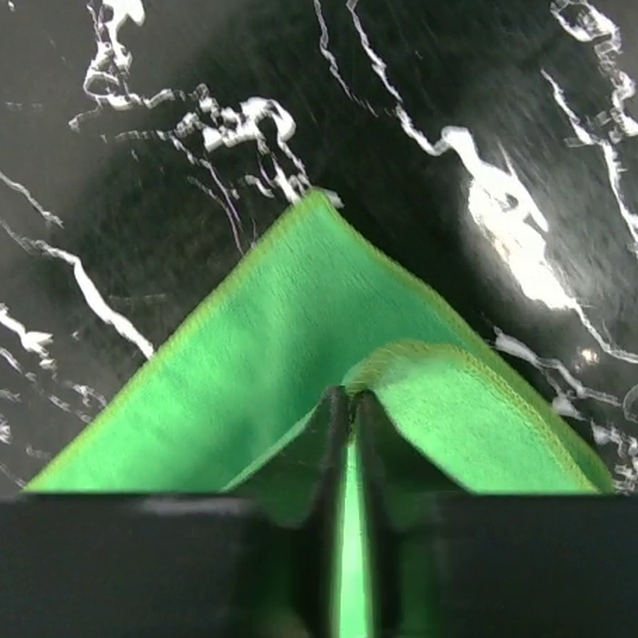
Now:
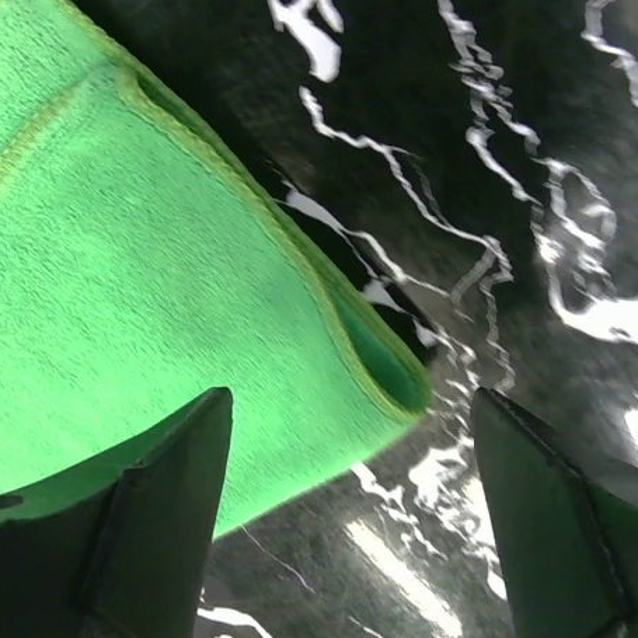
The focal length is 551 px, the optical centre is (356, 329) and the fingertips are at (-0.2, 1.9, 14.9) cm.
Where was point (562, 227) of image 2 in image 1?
out of view
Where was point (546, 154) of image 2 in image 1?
out of view
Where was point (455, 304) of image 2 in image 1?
[625, 411]
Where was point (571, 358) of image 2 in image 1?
out of view
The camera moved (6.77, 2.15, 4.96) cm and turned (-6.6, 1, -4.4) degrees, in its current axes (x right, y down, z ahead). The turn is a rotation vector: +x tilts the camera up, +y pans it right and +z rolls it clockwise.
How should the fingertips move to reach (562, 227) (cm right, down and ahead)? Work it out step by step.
In image 1: out of view, so can't triangulate
Depth ≈ 14.6 cm
Right of the camera = (x - centre x) · depth / focal length = (562 - 356) · 14.6 / 551 = 5.5 cm
Down from the camera = (y - centre y) · depth / focal length = (227 - 329) · 14.6 / 551 = -2.7 cm
Offset = (right, down, depth) - fingertips = (5.5, -2.7, 14.6) - (-0.2, 1.9, 14.9) = (5.7, -4.6, -0.3) cm
If I closed now, would that point be between the fingertips? no
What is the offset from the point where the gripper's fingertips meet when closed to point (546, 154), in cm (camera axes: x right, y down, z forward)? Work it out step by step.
In image 1: out of view, so can't triangulate
Depth ≈ 13.8 cm
Right of the camera = (x - centre x) · depth / focal length = (546 - 356) · 13.8 / 551 = 4.8 cm
Down from the camera = (y - centre y) · depth / focal length = (154 - 329) · 13.8 / 551 = -4.4 cm
Offset = (right, down, depth) - fingertips = (4.8, -4.4, 13.8) - (-0.2, 1.9, 14.9) = (5.0, -6.3, -1.1) cm
If I closed now, would that point be between the fingertips? no
